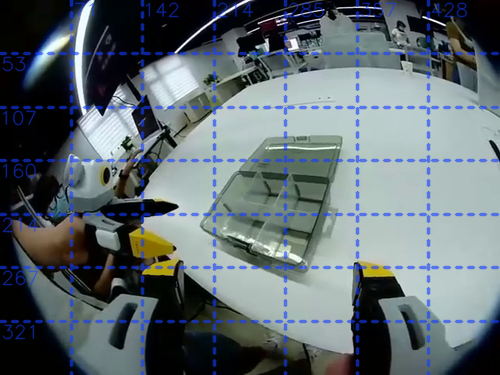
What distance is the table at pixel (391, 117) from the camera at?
11.2 inches.
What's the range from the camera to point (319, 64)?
78.9 inches.
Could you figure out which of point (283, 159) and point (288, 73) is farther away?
Point (288, 73).
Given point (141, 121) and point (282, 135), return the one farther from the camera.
Point (141, 121).
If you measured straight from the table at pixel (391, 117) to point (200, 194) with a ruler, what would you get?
20.1 inches.
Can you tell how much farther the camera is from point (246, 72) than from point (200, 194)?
107.8 inches.
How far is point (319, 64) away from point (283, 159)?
109.2 inches.
